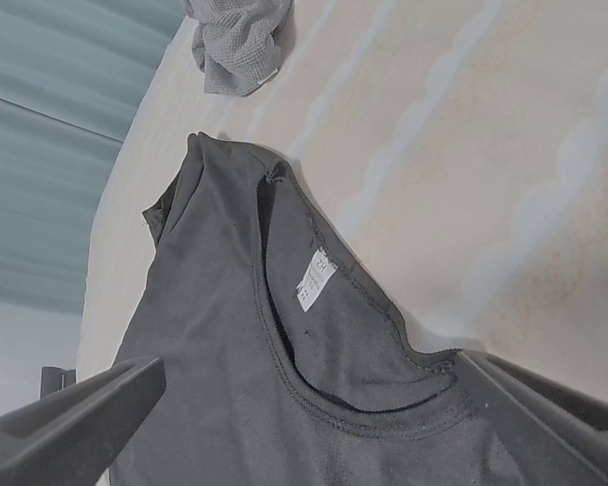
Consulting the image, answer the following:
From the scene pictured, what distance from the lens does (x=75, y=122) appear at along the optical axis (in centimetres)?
127.8

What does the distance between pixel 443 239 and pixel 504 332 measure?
0.148 ft

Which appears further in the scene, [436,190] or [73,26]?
[73,26]

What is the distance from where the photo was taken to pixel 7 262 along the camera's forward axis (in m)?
1.684

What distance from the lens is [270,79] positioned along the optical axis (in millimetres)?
278

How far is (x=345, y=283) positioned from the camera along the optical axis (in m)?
0.164

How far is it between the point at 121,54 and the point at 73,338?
214.2cm

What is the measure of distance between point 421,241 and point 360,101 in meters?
0.099

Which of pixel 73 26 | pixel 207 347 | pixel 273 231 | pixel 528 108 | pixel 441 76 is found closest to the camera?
pixel 528 108

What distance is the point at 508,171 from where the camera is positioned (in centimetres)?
11.3

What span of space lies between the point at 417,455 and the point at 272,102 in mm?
268

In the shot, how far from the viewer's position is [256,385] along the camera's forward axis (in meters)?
0.200

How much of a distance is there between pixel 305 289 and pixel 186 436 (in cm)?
19.9

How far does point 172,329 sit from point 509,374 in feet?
1.023

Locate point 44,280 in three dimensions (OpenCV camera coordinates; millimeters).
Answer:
(-1866, 324, 1931)

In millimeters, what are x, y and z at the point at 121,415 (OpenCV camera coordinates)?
(-46, 45, 71)

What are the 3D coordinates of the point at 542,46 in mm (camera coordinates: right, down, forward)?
(104, -82, 103)

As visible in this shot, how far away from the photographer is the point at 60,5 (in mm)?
889

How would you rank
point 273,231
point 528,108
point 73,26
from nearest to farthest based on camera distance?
point 528,108 < point 273,231 < point 73,26

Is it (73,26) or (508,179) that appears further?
(73,26)

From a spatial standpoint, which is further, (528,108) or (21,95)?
(21,95)

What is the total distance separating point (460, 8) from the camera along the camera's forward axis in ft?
0.445

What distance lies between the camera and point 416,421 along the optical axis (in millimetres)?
121
